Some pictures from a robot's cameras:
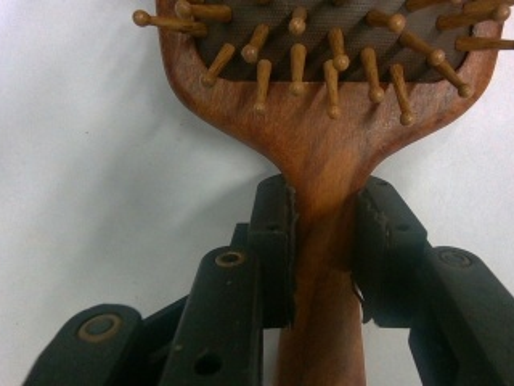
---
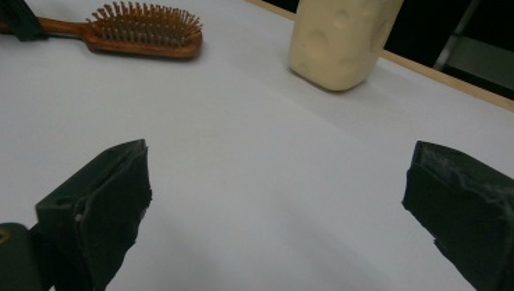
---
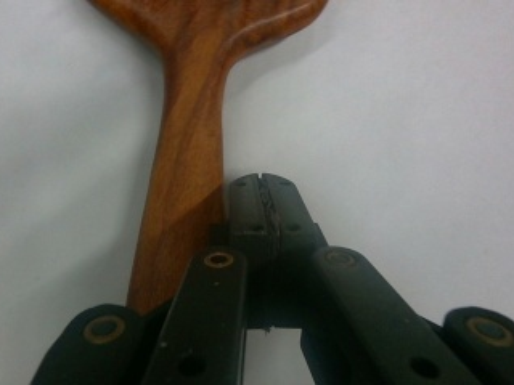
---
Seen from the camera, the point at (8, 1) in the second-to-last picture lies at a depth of 29 cm.
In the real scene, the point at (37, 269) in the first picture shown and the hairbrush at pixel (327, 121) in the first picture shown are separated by 10 cm, point to point.
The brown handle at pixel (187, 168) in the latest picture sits 9 cm from the camera.
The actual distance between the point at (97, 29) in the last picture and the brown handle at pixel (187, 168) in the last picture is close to 7 cm.
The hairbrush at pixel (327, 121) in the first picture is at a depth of 8 cm.
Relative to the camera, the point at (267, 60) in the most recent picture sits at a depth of 12 cm.
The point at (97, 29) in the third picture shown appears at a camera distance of 11 cm.
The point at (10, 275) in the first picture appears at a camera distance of 12 cm.
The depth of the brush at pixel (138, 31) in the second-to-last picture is 33 cm.
